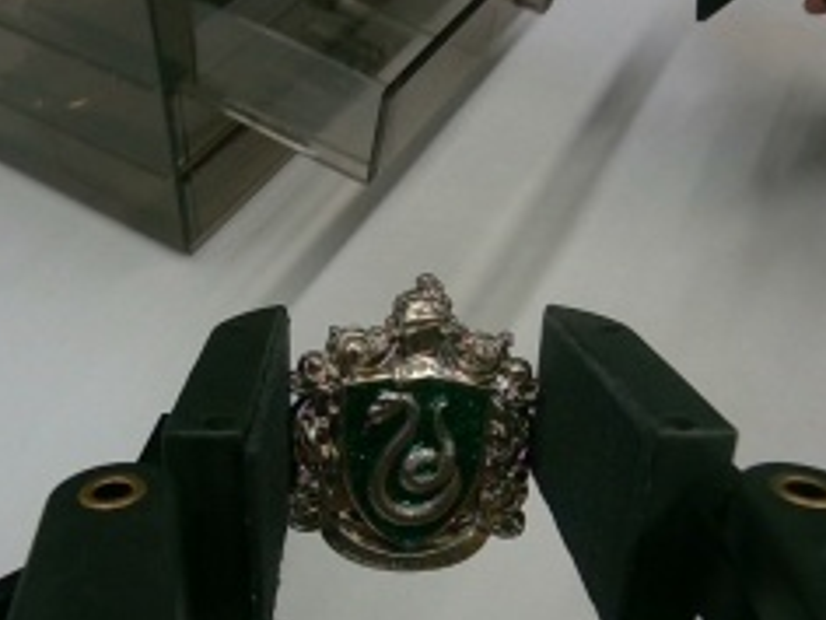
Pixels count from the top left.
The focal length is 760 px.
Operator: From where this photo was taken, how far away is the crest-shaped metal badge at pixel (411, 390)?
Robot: 9 cm.
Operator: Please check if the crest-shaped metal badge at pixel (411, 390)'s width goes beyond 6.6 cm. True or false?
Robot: false
